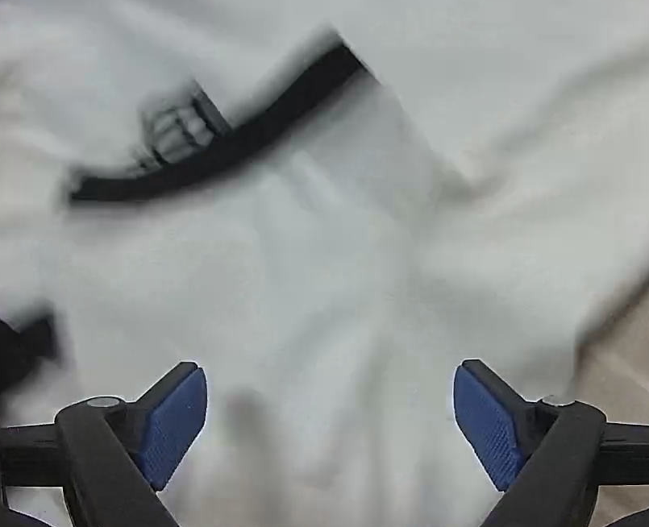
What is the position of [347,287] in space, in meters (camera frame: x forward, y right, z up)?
(0.199, 0.007, -0.008)

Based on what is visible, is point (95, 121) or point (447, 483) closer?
point (447, 483)

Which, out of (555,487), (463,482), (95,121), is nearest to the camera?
(555,487)

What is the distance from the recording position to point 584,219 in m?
0.212

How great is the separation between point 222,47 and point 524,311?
0.555 ft

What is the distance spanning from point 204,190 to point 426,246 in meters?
0.082

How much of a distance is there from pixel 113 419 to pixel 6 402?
10.0cm

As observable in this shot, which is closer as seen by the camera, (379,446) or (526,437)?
(526,437)

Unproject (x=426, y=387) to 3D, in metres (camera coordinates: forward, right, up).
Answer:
(0.183, 0.031, -0.038)

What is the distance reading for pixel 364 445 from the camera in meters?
0.173

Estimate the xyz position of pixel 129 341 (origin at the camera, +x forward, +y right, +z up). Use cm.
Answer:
(18.7, -6.2, -2.5)

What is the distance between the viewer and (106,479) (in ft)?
0.250

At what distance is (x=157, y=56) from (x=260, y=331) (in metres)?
0.140

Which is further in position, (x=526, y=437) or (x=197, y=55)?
(x=197, y=55)

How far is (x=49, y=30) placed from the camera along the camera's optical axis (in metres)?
0.264

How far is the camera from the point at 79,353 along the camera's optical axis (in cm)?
18.5

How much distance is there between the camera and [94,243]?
204 millimetres

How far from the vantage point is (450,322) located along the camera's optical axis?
193 mm

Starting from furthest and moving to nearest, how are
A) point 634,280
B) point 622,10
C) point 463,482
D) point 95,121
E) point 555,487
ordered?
point 622,10
point 95,121
point 634,280
point 463,482
point 555,487

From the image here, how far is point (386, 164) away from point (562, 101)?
9.1 centimetres

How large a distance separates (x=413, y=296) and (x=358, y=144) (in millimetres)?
66

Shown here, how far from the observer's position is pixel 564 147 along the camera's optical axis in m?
0.233

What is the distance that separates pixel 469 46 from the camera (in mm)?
265
